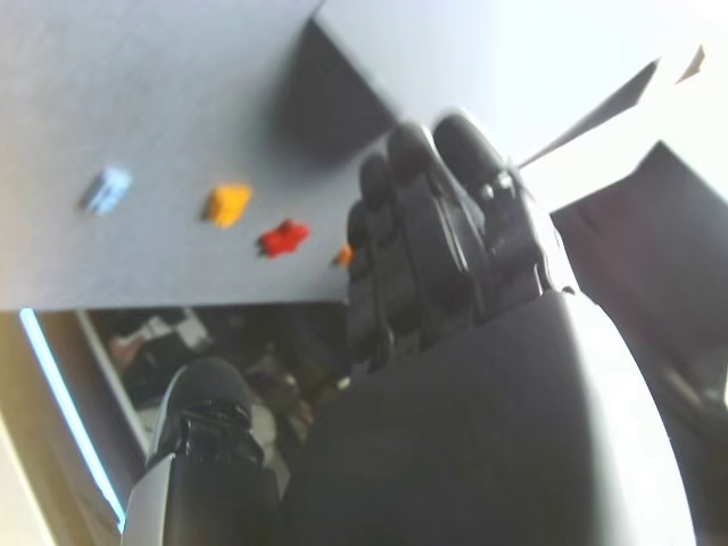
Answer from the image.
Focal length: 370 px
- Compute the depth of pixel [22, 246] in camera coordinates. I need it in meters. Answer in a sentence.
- The z-distance from the camera to pixel [22, 246] is 0.265 m.
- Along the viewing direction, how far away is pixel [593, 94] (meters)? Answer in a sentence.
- The distance from the camera to pixel [593, 94] comes out to 0.187 m.
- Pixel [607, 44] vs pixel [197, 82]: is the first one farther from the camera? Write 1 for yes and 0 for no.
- 0
